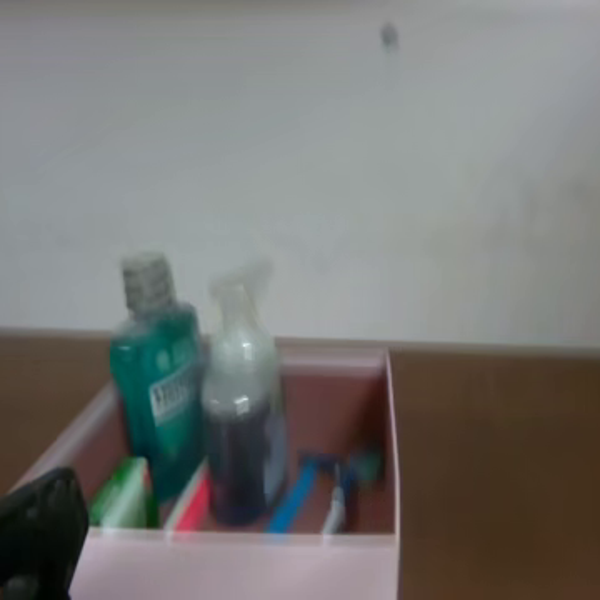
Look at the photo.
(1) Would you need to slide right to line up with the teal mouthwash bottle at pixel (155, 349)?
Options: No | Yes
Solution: No
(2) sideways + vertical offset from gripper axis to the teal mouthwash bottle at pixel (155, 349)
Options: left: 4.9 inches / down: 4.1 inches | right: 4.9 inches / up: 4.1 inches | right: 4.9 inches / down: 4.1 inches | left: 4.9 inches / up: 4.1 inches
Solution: left: 4.9 inches / down: 4.1 inches
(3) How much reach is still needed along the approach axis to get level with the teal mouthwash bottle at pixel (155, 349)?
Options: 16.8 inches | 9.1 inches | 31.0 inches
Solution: 9.1 inches
